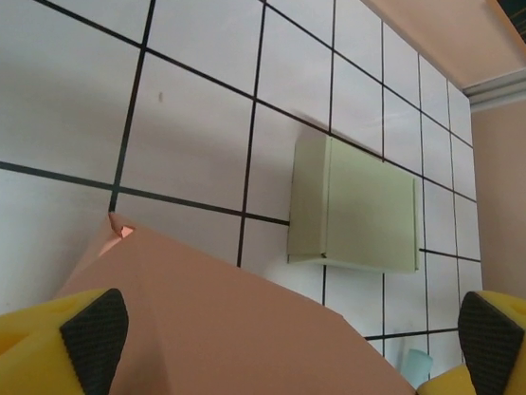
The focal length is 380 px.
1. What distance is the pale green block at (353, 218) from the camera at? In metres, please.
0.326 metres
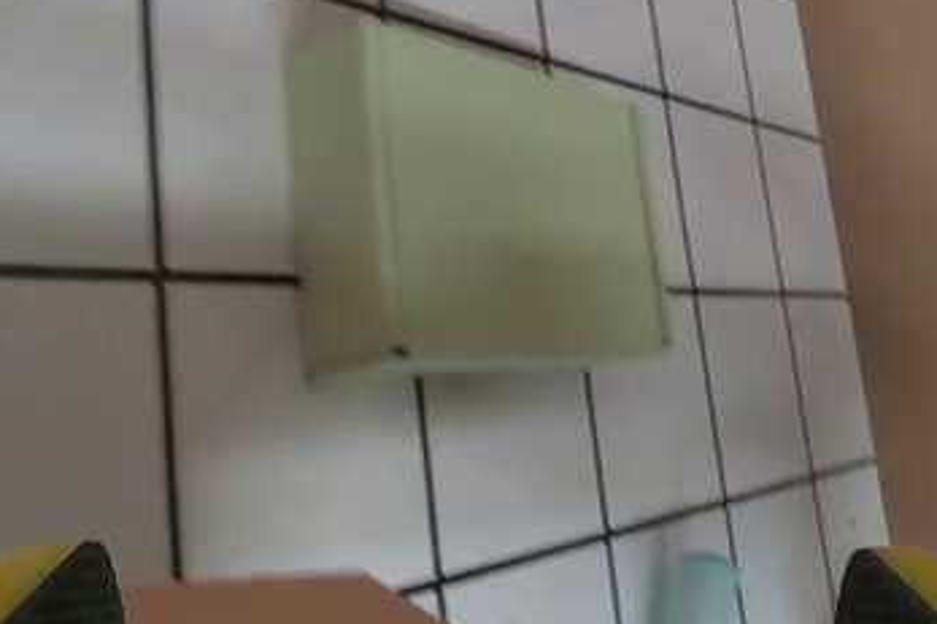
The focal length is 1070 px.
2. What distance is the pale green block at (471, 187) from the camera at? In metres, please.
0.343 metres
